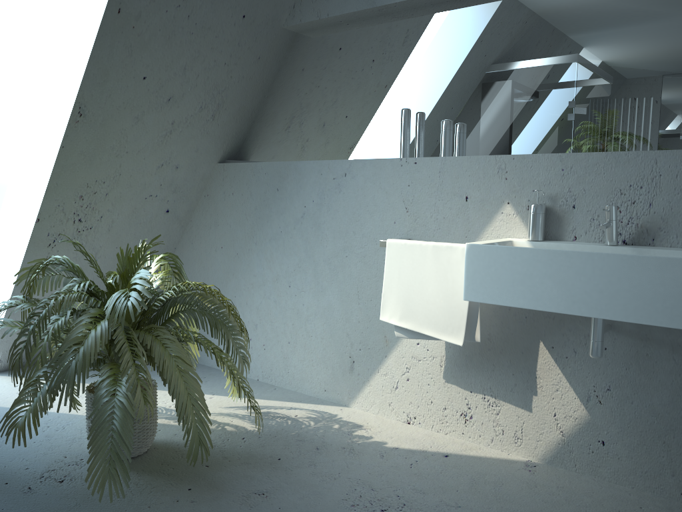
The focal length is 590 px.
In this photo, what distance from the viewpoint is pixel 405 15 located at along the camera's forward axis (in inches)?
108

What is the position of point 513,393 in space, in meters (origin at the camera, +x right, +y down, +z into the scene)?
(0.71, 0.56, 2.42)

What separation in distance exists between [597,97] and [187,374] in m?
1.85

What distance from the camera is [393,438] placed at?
258cm

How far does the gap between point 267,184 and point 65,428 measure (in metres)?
1.53

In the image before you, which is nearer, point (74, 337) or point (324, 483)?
point (74, 337)

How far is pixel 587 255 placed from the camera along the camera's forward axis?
1.82m

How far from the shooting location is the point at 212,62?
115 inches

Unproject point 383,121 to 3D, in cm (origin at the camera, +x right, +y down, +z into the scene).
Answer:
(20, -65, 286)

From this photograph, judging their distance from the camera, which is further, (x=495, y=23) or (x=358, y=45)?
(x=358, y=45)

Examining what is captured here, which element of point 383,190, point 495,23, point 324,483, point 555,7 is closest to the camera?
point 324,483

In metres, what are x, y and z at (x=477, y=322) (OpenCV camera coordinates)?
(0.54, 0.26, 2.31)

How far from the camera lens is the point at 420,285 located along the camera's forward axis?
95.3 inches

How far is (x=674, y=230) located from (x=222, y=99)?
87.2 inches

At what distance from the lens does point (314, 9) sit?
115 inches

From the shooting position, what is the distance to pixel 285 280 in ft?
10.4

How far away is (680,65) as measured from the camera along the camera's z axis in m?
2.08

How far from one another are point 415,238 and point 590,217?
2.48 feet

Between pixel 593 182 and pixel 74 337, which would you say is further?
pixel 593 182

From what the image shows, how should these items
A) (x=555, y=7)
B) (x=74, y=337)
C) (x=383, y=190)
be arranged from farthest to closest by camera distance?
1. (x=383, y=190)
2. (x=555, y=7)
3. (x=74, y=337)

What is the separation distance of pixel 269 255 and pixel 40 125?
4.19 feet

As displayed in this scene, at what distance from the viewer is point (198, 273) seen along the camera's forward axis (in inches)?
142

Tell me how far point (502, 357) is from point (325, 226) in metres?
1.08
